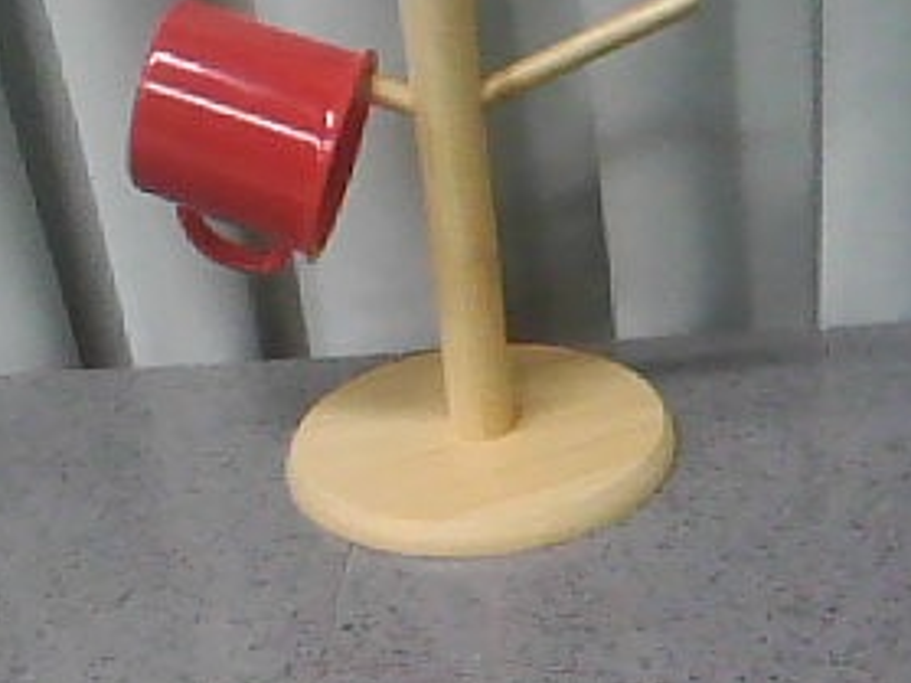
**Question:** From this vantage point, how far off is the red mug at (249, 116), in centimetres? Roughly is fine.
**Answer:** 51 cm.

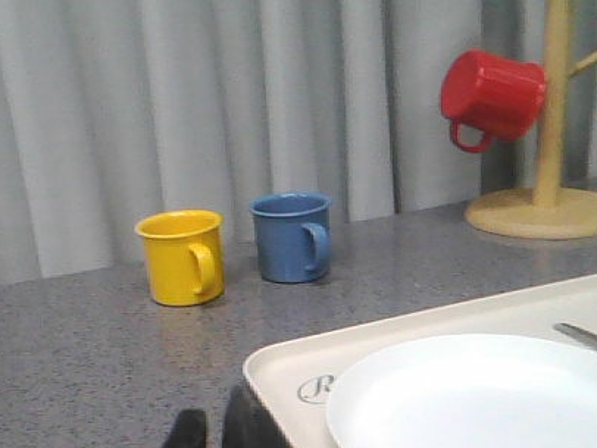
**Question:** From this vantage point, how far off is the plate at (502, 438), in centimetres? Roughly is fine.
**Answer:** 40 cm.

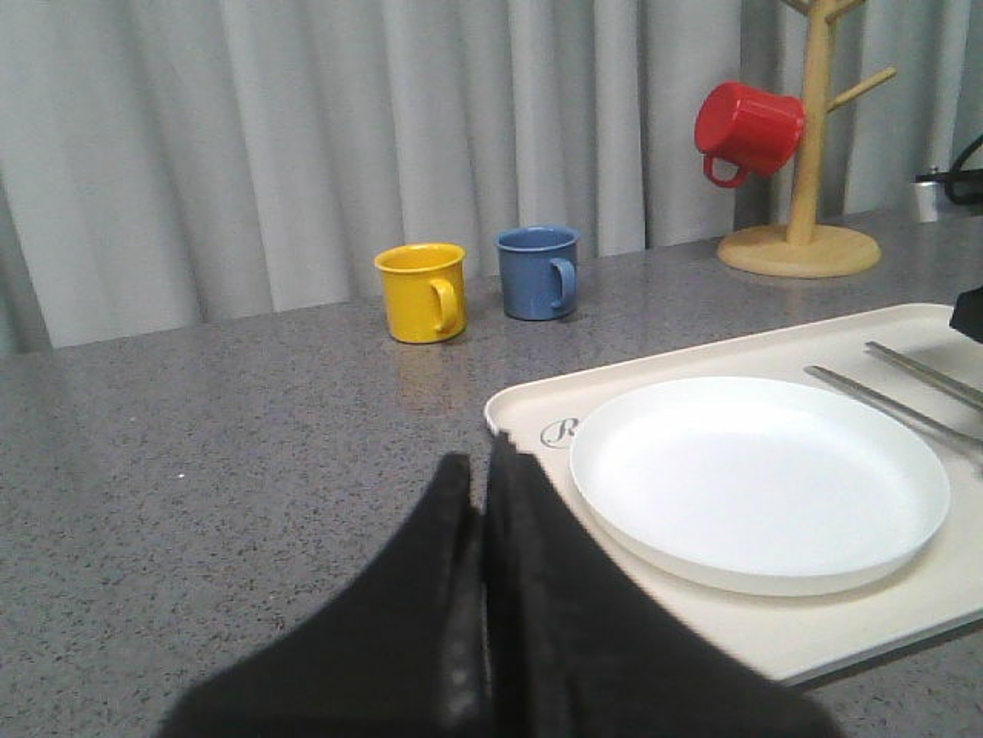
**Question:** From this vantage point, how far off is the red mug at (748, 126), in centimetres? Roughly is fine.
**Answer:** 67 cm.

